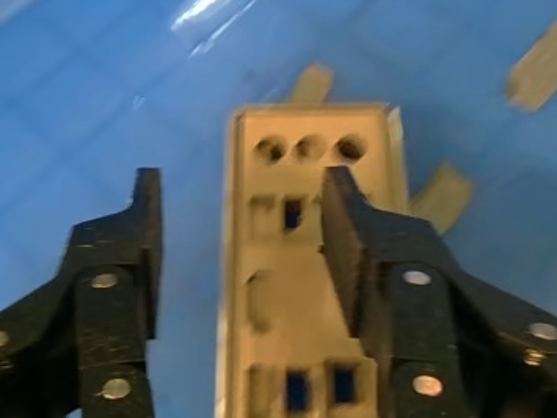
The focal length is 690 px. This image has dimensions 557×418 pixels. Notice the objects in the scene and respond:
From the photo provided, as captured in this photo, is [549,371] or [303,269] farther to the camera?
[303,269]

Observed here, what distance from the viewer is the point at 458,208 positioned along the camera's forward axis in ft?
0.66

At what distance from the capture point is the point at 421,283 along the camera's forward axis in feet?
0.39

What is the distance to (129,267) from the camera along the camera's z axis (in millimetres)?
118

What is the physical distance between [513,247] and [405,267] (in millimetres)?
85

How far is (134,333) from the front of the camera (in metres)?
0.10

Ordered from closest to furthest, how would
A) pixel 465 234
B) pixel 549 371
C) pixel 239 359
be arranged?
pixel 549 371 → pixel 239 359 → pixel 465 234

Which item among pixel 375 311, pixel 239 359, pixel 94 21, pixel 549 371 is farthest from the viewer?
pixel 94 21

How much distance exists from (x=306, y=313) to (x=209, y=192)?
0.180 ft

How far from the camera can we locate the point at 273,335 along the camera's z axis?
165 millimetres

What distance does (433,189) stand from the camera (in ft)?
0.67

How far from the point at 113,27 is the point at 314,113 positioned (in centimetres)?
9.0

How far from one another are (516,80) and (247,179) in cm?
9.8

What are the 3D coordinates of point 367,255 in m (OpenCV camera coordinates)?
(0.016, 0.008, 0.130)

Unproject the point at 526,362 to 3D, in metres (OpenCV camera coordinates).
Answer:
(0.036, 0.022, 0.106)

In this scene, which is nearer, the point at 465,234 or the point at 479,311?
the point at 479,311

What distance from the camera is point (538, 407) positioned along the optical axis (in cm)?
10.5

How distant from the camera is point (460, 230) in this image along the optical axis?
0.652 ft

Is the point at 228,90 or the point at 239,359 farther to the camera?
the point at 228,90

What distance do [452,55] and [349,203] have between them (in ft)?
0.34

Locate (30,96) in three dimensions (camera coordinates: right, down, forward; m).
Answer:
(-0.084, -0.038, 0.221)

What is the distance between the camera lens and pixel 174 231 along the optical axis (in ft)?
0.65

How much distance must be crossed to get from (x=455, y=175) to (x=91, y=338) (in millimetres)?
136
